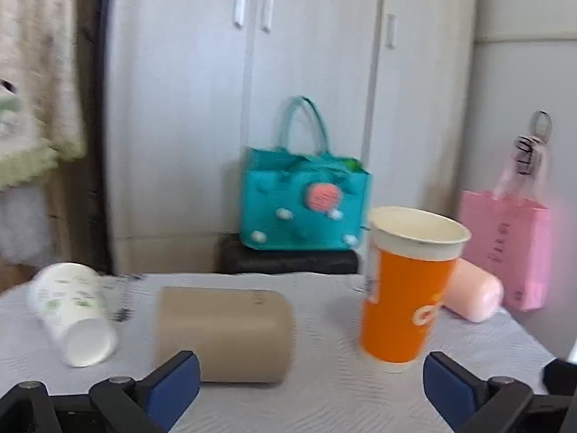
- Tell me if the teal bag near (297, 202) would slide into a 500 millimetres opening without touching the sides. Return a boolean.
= true
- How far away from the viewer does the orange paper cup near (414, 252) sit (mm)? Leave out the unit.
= 306
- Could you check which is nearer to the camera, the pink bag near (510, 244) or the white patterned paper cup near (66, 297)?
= white patterned paper cup
